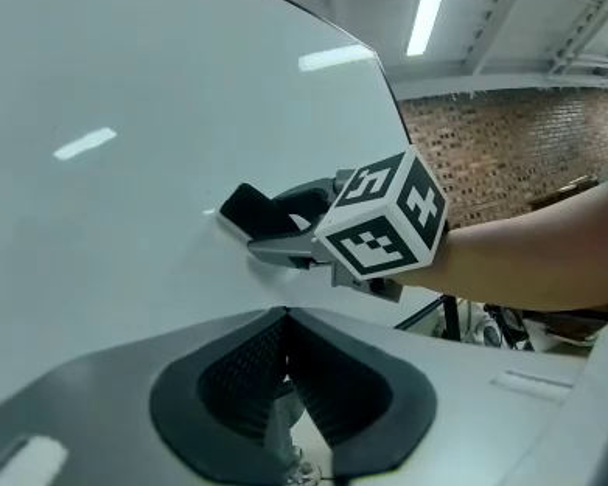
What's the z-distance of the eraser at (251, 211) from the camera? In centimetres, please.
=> 27.7 cm
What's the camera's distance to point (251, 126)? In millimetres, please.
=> 346 mm
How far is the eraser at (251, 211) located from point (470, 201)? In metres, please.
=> 3.002 m
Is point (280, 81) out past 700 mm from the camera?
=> no
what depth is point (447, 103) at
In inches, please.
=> 103.2 in
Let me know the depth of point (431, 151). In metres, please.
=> 2.634 m
